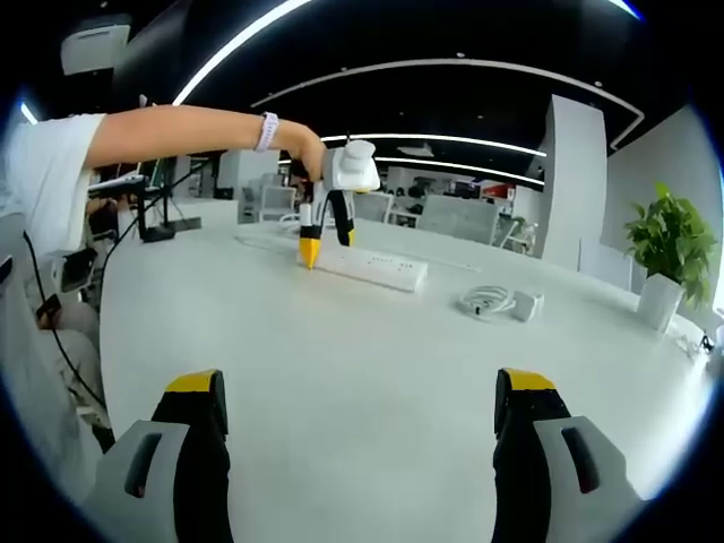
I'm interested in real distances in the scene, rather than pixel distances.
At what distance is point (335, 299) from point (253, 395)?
0.163 m

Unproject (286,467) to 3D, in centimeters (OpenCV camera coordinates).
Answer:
(-3.5, 9.3, 7.9)

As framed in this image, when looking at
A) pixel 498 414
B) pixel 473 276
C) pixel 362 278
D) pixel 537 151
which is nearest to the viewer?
pixel 498 414

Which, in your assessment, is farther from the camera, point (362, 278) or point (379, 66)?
point (379, 66)

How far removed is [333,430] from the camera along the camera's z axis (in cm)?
10.7

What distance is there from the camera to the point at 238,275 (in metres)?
0.299

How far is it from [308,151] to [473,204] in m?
1.118

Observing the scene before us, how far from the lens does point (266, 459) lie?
8.0 centimetres

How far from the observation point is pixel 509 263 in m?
0.661

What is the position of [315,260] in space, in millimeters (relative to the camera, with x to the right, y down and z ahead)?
(-72, -14, 365)

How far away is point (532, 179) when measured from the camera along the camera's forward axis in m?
3.299

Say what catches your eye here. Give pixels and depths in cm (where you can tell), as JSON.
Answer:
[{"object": "charger", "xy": [502, 302], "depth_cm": 26.4}, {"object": "power strip", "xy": [369, 268], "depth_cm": 33.3}, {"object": "potted plant", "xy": [660, 251]}]

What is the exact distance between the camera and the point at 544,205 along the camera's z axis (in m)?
2.066

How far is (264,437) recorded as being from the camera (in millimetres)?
93

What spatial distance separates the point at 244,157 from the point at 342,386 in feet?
13.539

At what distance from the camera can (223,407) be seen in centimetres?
7.5

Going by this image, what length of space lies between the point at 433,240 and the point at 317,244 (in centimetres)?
61.8

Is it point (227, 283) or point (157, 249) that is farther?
point (157, 249)
